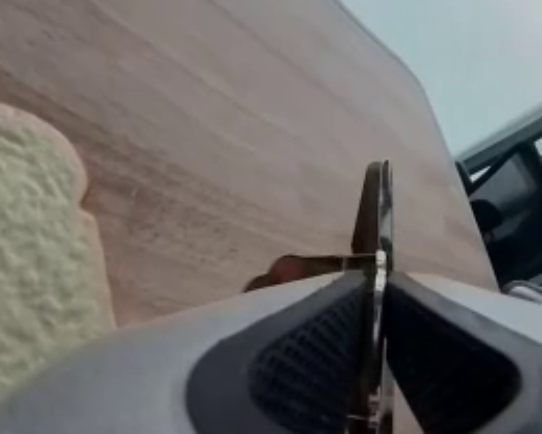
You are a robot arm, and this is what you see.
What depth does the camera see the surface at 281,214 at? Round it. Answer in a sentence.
The distance from the camera to the surface at 281,214 is 20 cm.
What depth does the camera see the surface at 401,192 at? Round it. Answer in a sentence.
The distance from the camera to the surface at 401,192 is 33 cm.
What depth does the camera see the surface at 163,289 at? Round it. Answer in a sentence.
The distance from the camera to the surface at 163,289 is 14 cm.
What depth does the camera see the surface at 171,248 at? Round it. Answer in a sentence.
The distance from the camera to the surface at 171,248 is 15 cm.
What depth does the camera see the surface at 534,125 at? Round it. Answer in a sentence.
The distance from the camera to the surface at 534,125 is 110 cm.
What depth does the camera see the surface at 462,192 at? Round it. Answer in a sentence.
The distance from the camera to the surface at 462,192 is 49 cm.
